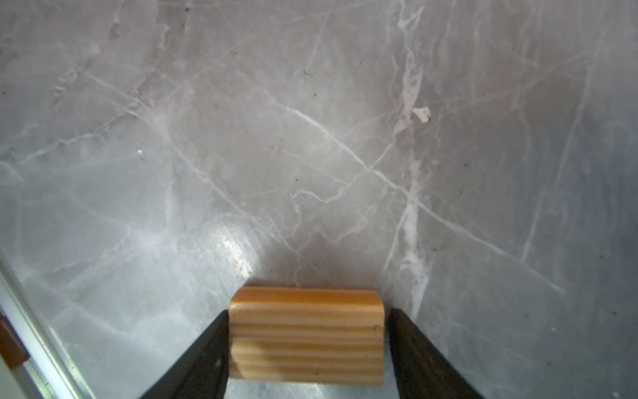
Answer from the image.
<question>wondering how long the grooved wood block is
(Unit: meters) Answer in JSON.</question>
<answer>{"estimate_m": 0.058}</answer>
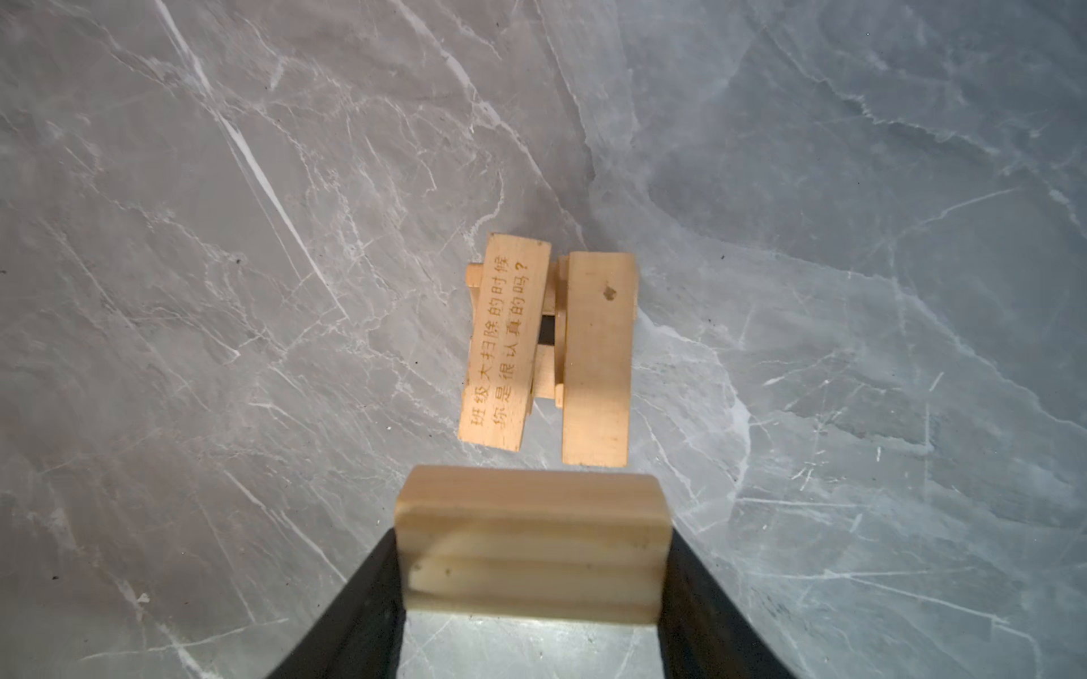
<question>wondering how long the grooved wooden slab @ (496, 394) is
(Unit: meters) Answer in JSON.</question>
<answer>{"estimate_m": 0.074}</answer>
